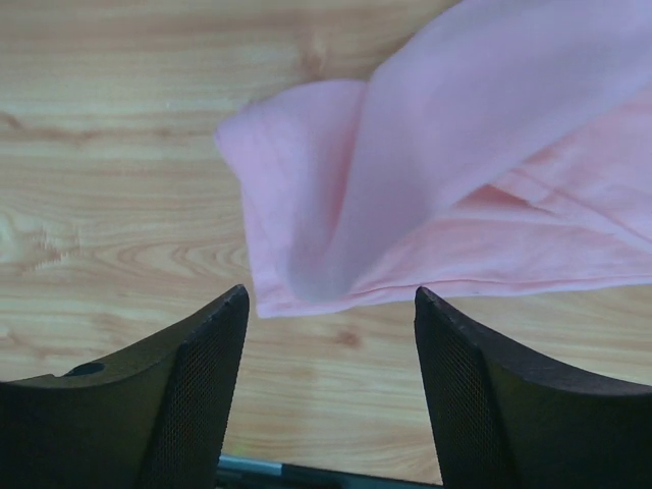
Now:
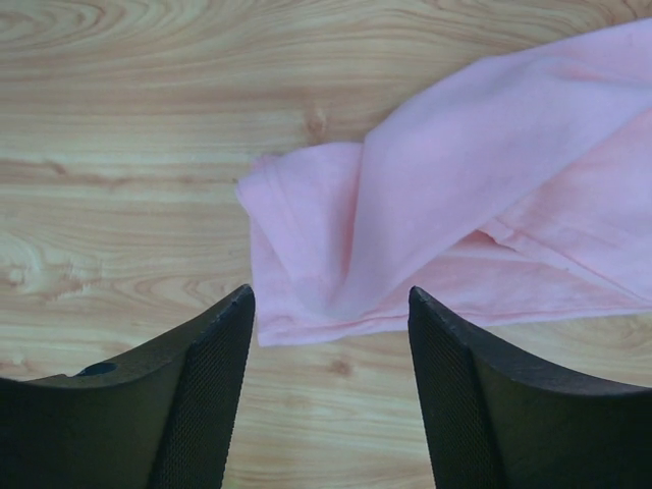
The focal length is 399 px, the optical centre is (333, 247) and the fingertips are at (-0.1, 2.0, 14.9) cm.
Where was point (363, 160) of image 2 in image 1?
[364, 102]
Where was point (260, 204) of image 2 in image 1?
[244, 158]
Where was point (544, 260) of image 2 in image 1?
[585, 224]
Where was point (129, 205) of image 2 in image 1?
[100, 163]
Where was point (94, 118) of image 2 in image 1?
[44, 57]
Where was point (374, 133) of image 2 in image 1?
[380, 69]
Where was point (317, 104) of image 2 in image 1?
[315, 33]
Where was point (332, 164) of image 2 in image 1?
[327, 108]
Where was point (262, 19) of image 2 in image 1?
out of view
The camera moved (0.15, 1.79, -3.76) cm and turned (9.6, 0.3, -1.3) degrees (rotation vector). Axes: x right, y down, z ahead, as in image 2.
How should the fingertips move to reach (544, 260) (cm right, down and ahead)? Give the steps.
Same point in image 1: (585, 224)
Lens distortion: small
Corrected for the turn = (585, 224) rotated by (-9.6, -0.3, 1.3) degrees = (583, 297)
Disparity in x = 583 - 544 = 39 px
Pixels from centre = 583 - 333 = 250 px
Depth = (focal length * move right - pixels from centre * move ahead) / disparity = (399 * 0.15 - 250 * (-3.76)) / 39 = (59.85 - (-940)) / 39 = 999.85 / 39 = 25.6 cm
Right of the camera ~ 13.7 cm
Down from the camera ~ 0.8 cm
From the fingertips = (right, down, depth) - fingertips = (13.7, 0.8, 25.6) - (-0.1, 2.0, 14.9) = (13.8, -1.2, 10.7) cm
Is that point where the fingertips would close? no
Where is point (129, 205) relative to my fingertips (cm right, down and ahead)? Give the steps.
Same point in image 1: (100, 163)
Lens distortion: small
Corrected for the turn = (100, 163) rotated by (-9.6, -0.3, 1.3) degrees = (103, 226)
Disparity in x = 103 - 129 = -26 px
Pixels from centre = 103 - 333 = -230 px
Depth = (focal length * move right - pixels from centre * move ahead) / disparity = (399 * 0.15 - (-230) * (-3.76)) / (-26) = (59.85 - 864.8) / (-26) = -804.95 / (-26) = 31.0 cm
Right of the camera = (x - centre x) * depth / focal length = (129 - 333) * 31.0 / 399 = -15.8 cm
Down from the camera = (y - centre y) * depth / focal length = (205 - 247) * 31.0 / 399 = -3.3 cm
From the fingertips = (right, down, depth) - fingertips = (-15.8, -3.3, 31.0) - (-0.1, 2.0, 14.9) = (-15.7, -5.3, 16.1) cm
Is that point where the fingertips would close? no
